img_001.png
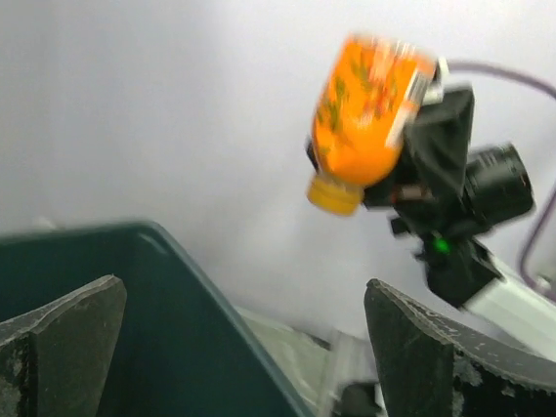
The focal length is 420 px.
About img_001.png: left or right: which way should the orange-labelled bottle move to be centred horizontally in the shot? Left.
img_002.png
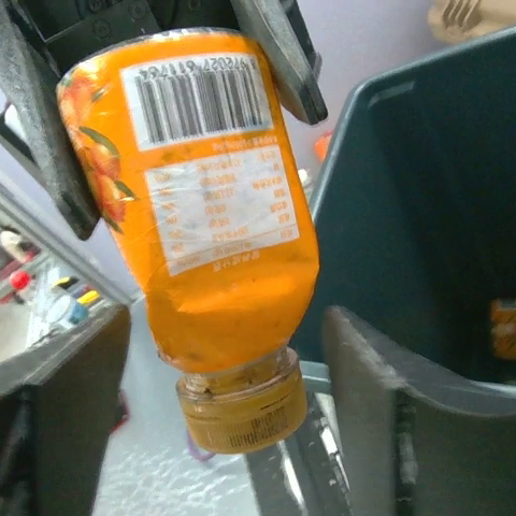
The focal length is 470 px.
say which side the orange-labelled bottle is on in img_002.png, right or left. Left.
